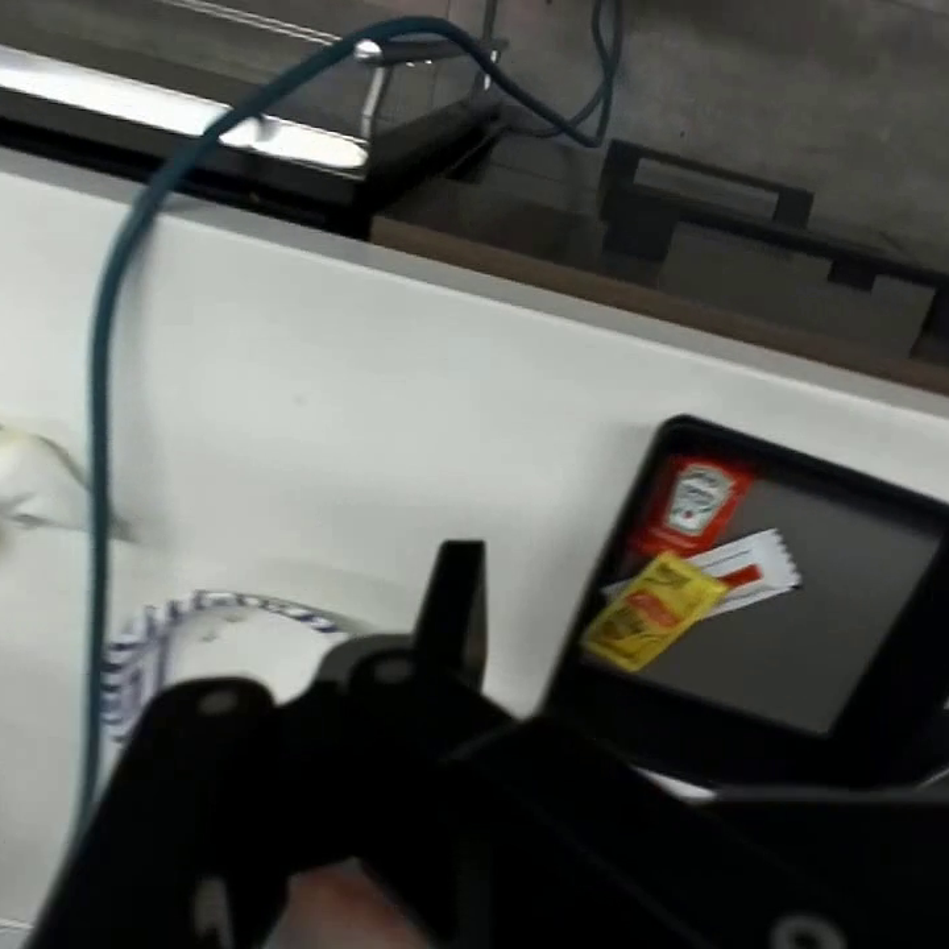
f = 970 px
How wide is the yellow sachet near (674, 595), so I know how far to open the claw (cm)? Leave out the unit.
3.7
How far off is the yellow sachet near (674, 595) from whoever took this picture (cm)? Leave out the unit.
46.1
